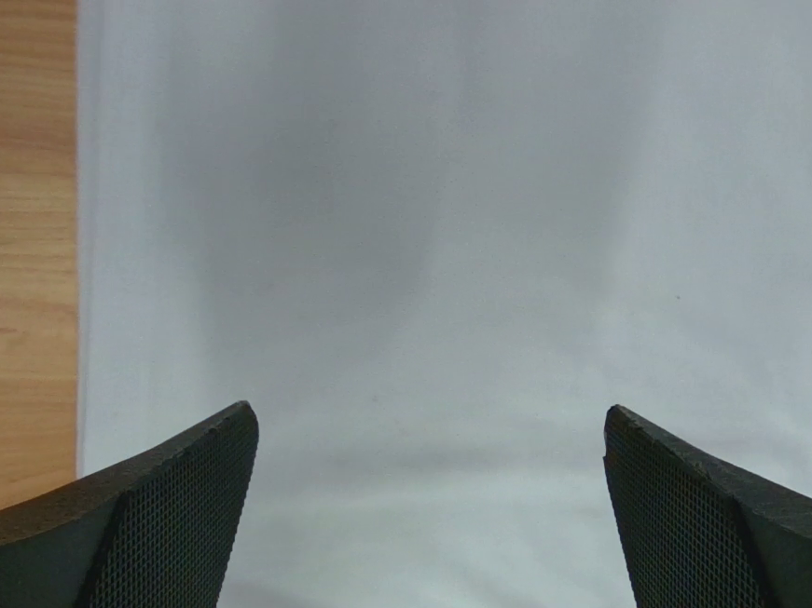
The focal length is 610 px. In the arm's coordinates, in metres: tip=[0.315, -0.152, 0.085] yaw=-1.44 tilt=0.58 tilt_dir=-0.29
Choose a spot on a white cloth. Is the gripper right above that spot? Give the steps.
White cloth: pixel (471, 220)
Where the gripper would land: (375, 322)
Error right in the image ≈ 0.034 m
Error up in the image ≈ 0.036 m
Image right, in the arm's axes = (cos(yaw), sin(yaw)) = (cos(-1.44), sin(-1.44)) = (0.130, -0.991)
Image up, in the arm's axes = (-sin(yaw), cos(yaw)) = (0.991, 0.130)
Move = error right × image right + error up × image up = 0.034 × (0.130, -0.991) + 0.036 × (0.991, 0.130) = (0.040, -0.029) m
Goal = tip + move = (0.315, -0.152) + (0.040, -0.029) = (0.355, -0.181) m
Distance to move = √(0.040² + (-0.029)²) = 0.049 m
Lined up (within 0.02 m)? 0.049 ≥ 0.02, so no
